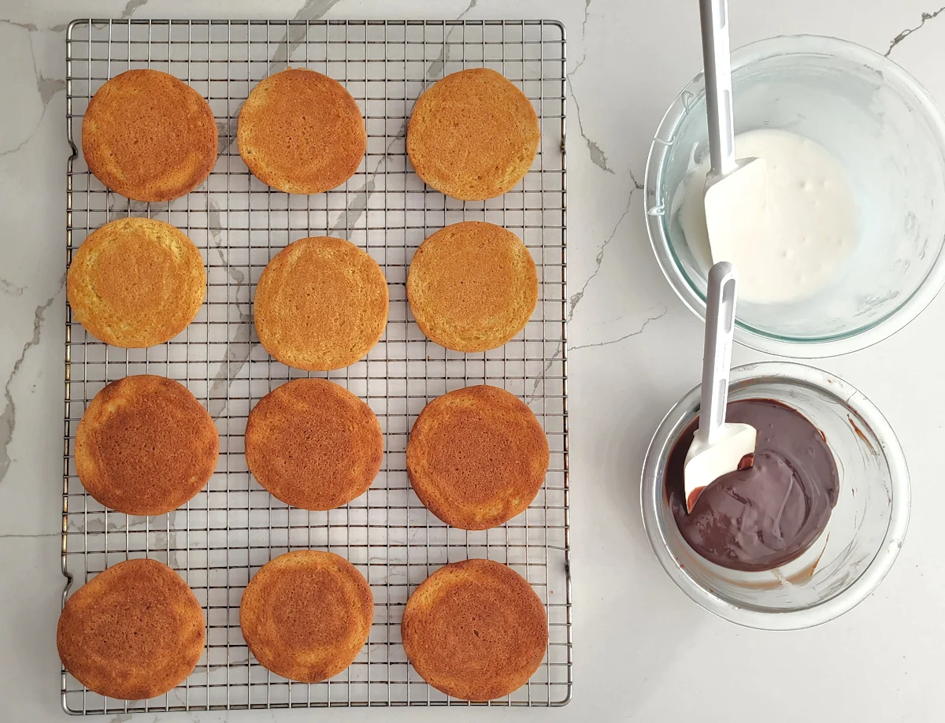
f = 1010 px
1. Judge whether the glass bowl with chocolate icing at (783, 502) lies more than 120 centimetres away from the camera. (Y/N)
N
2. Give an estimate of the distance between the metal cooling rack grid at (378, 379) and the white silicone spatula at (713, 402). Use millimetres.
Around 218 millimetres, point to point.
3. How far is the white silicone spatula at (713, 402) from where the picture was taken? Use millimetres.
The camera is 604 millimetres from the white silicone spatula at (713, 402).
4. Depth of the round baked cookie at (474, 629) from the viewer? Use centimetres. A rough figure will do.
About 65 centimetres.
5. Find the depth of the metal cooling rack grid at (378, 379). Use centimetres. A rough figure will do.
Roughly 67 centimetres from the viewpoint.
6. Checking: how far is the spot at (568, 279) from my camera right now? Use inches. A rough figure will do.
27 inches, roughly.
